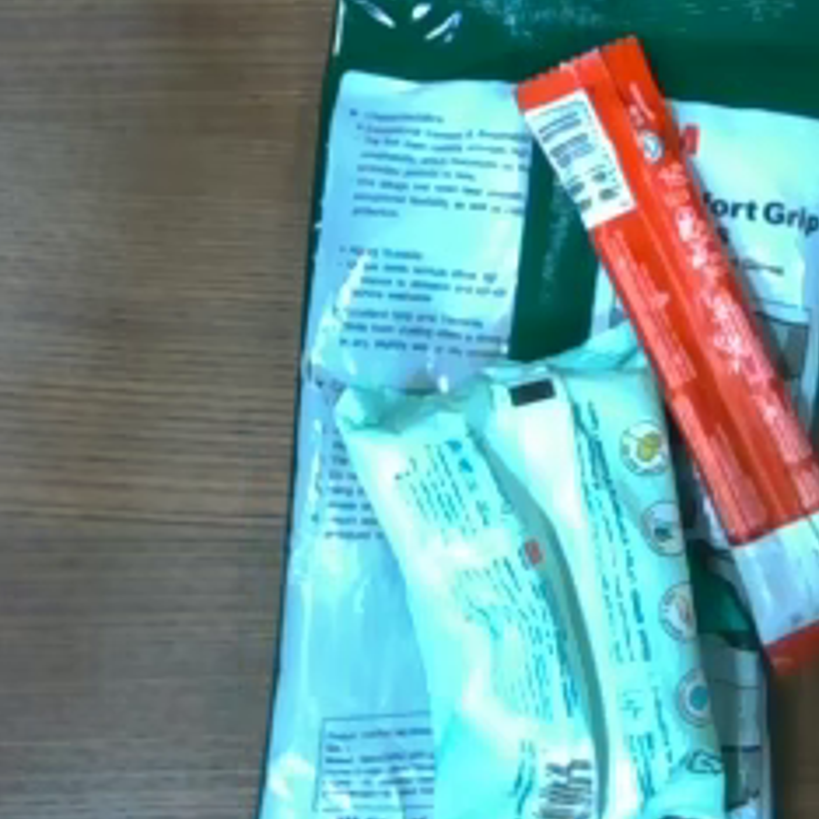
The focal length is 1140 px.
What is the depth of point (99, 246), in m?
0.29
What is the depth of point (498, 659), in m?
0.25
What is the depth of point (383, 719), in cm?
27.1
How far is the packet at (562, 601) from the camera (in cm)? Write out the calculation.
Real size ≈ 6.2 cm
Opposite edges: (419, 632), (686, 575)
Size in pixels = √((686 − 419)² + (632 − 575)²) = 273 px
Distance from the camera = focal length × real size / size in pixels = 1140 × 6.2 / 273 = 25.9 cm
